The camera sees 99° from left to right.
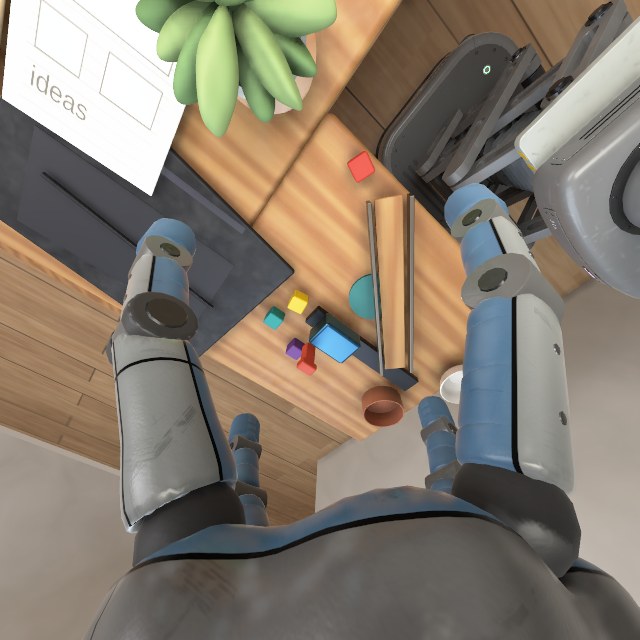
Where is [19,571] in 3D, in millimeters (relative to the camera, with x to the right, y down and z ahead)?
(-2034, 1702, 1857)

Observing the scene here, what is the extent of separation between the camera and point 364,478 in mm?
1750

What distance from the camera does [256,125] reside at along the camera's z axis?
1.471ft

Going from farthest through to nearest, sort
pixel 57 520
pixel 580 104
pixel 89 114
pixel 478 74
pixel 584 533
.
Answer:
pixel 57 520
pixel 584 533
pixel 478 74
pixel 89 114
pixel 580 104

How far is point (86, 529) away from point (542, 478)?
3.29 meters

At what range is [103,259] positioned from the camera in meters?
0.57

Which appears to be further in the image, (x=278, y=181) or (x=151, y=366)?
(x=278, y=181)

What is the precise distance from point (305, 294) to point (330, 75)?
36.9 centimetres

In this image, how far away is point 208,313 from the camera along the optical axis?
0.63 metres

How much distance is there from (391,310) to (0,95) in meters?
0.76

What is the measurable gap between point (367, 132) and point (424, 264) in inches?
30.84

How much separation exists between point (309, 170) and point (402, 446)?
5.392 ft

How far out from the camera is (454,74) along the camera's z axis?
77.5 centimetres

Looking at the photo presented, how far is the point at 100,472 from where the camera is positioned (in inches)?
96.60

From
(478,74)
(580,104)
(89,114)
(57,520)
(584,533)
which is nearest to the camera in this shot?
(580,104)

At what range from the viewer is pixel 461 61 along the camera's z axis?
0.76m

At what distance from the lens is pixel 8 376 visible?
187.1 cm

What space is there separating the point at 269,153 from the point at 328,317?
0.32 meters

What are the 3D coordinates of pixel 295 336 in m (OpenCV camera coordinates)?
(-0.060, 0.041, 0.673)

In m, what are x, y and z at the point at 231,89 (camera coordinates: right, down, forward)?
(-0.080, -0.209, 0.249)

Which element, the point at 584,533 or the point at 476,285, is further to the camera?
the point at 584,533

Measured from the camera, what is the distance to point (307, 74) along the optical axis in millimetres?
281

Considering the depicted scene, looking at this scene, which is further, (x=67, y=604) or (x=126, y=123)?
(x=67, y=604)
